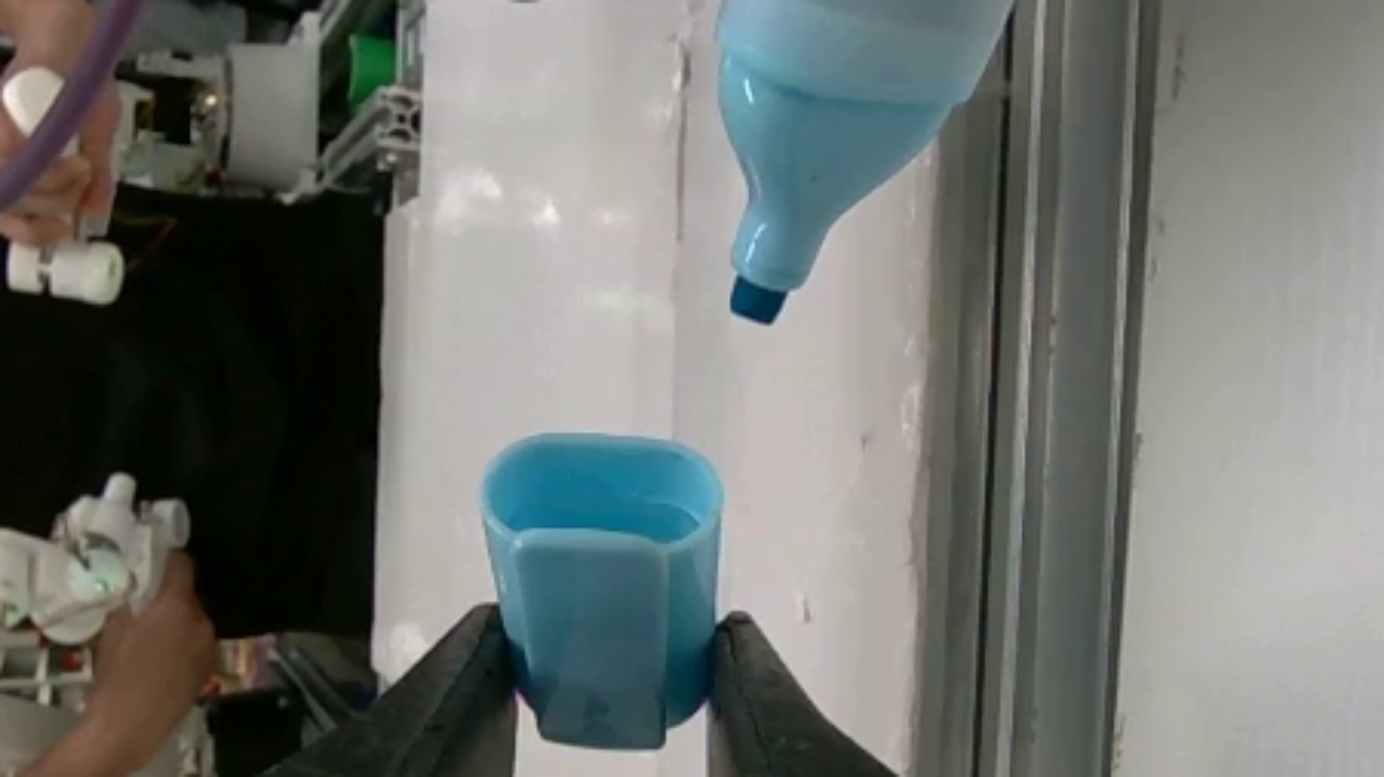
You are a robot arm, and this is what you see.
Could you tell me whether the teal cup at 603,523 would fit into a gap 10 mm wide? No
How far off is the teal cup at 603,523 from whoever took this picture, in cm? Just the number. 12.0
